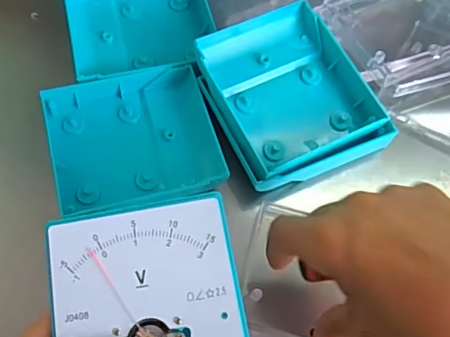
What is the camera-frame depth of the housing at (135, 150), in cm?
35.5
